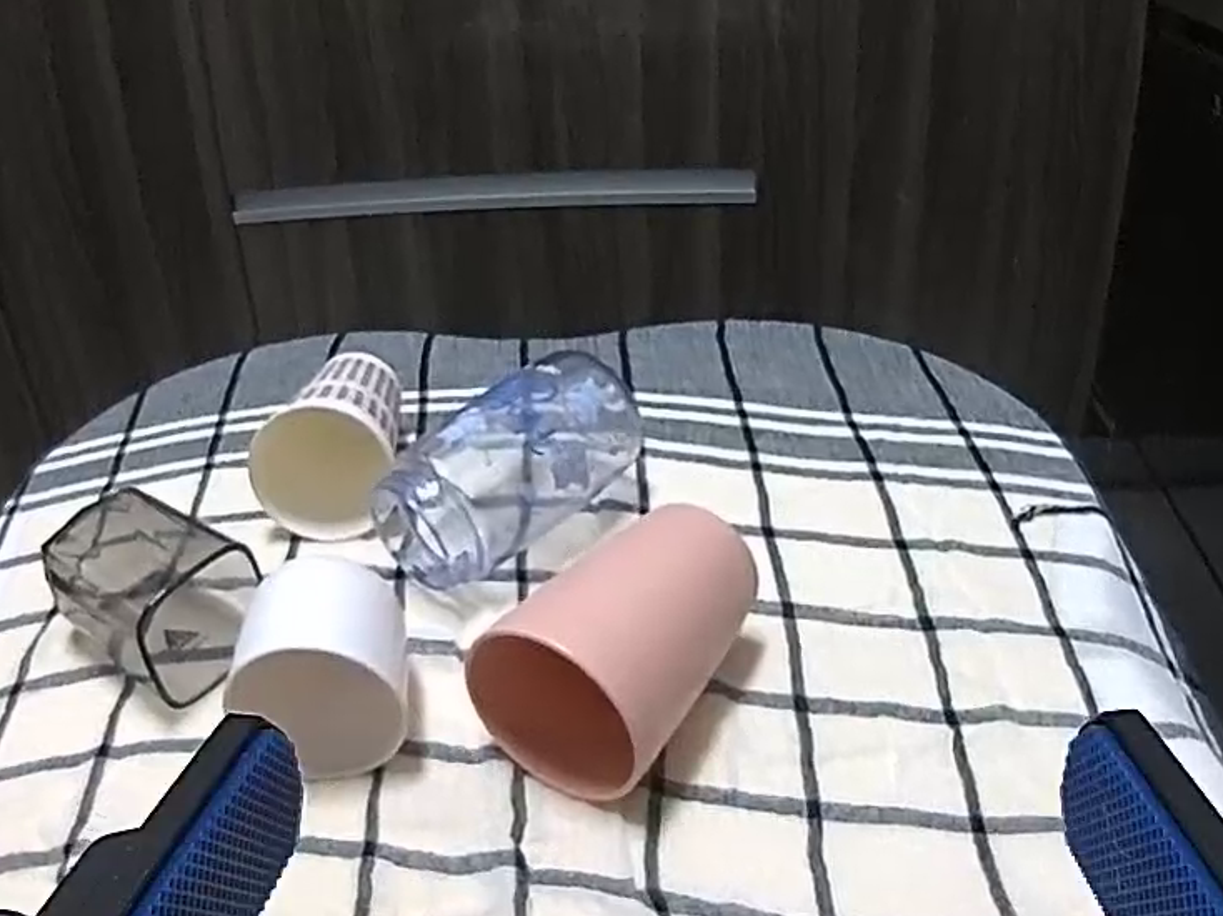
If a robot told to pick up whichever of the pink cup at pixel x=595, y=668 or the white cup at pixel x=317, y=668 is on the left grabbed the wrong one, which did it grab?
Answer: The pink cup.
Wedging a spacer between the white cup at pixel x=317, y=668 and the pink cup at pixel x=595, y=668, should it be placed just right or left of the pink cup at pixel x=595, y=668 in the image?
Answer: Left.
